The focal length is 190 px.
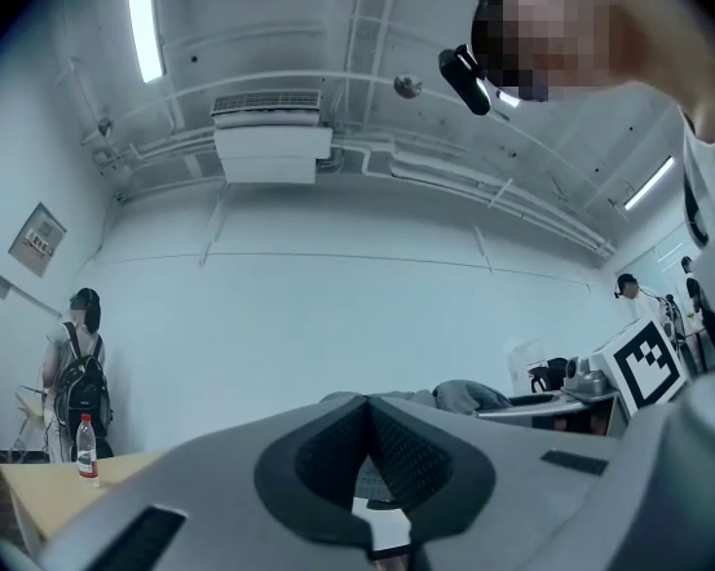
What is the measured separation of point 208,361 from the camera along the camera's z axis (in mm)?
1076

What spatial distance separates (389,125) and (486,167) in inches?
46.27

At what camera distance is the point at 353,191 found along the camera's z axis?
210.1 cm

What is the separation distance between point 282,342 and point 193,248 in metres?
1.24

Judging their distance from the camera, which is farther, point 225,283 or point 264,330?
point 225,283

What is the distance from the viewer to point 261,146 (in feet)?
4.69

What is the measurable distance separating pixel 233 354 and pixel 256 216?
1284mm

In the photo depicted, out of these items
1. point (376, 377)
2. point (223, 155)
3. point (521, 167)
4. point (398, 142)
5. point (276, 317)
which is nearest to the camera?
point (376, 377)

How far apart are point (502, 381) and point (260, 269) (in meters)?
2.15

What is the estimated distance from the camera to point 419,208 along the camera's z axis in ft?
6.96

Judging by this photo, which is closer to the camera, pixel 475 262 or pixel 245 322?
pixel 245 322

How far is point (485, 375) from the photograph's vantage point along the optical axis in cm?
125.4

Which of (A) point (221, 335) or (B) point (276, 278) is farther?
(B) point (276, 278)

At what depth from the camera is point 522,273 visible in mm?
1907

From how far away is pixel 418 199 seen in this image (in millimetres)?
2211

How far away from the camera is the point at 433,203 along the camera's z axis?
7.317 feet

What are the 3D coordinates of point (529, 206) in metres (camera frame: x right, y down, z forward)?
(2.079, -1.028, 1.829)

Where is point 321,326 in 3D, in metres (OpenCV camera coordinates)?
(-0.249, 0.277, 1.305)

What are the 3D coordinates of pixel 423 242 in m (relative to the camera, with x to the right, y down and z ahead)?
(0.645, -0.435, 1.849)

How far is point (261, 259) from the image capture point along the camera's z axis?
151.0cm

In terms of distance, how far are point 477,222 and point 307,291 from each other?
2223 mm

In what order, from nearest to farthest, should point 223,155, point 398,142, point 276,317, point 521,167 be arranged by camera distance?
point 276,317 → point 223,155 → point 398,142 → point 521,167

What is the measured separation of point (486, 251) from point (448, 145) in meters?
1.26
